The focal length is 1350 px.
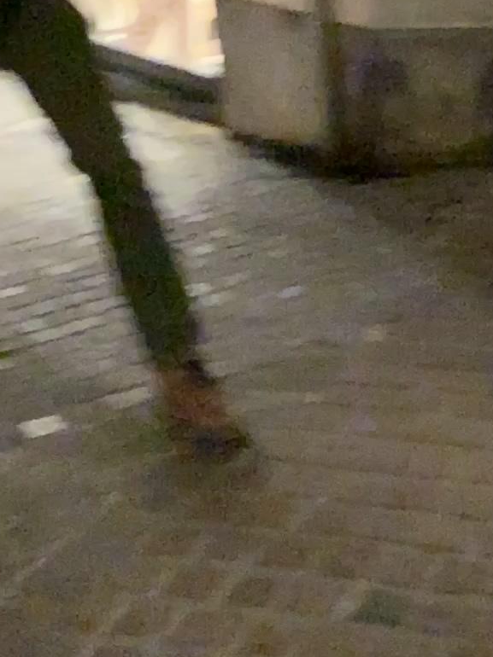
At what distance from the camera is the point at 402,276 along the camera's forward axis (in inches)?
132

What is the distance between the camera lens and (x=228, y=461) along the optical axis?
2.60 m

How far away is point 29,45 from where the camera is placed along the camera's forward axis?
8.76 ft

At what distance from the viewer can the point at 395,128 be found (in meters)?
4.15

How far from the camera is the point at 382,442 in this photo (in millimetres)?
2596

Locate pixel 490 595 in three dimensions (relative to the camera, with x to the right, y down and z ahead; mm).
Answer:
(390, 428, 2119)

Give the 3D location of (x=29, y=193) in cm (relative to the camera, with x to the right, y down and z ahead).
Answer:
(-73, -46, 466)

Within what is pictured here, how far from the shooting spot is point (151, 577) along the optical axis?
227 centimetres

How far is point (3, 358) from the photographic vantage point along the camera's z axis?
3.23m

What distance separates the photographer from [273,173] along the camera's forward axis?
4.39 meters

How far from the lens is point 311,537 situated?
2.32m
